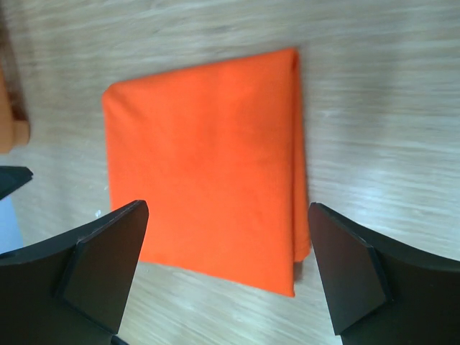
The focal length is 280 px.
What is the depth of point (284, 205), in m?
0.235
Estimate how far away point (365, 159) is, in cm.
21.2
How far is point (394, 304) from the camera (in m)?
0.071
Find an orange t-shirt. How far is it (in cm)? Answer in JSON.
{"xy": [205, 173], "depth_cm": 26.6}
